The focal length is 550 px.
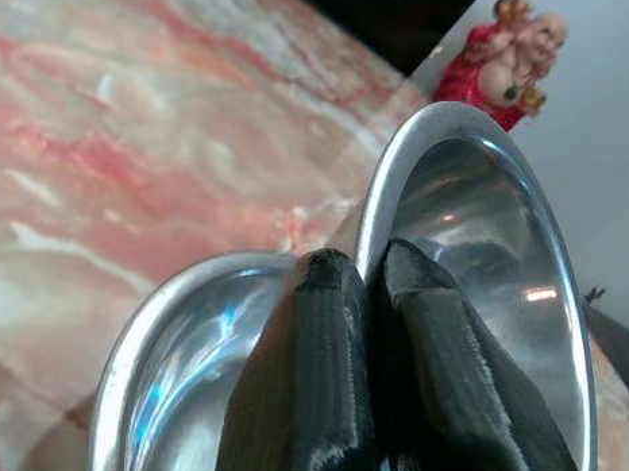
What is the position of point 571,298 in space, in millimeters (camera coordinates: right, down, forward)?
(84, 21, 180)

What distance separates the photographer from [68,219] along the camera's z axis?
0.714ft

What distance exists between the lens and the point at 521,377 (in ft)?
0.214

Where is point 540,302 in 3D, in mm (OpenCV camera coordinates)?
(74, 22, 179)

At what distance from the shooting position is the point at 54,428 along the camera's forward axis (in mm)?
154

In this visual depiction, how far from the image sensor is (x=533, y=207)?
0.169 m

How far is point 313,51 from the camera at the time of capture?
2.228 ft

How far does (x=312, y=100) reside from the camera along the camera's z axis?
0.517m

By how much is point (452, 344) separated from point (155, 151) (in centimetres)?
25.1

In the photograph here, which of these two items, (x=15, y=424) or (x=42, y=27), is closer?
(x=15, y=424)

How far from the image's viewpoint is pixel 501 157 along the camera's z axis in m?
0.154

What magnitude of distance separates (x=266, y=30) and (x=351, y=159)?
0.222m

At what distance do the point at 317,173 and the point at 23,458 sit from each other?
284mm

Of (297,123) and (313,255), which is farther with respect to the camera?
(297,123)

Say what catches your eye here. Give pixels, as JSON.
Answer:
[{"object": "larger bowl", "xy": [150, 379]}]

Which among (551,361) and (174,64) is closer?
(551,361)

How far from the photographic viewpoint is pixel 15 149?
227mm

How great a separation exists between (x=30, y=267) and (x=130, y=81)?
167 mm
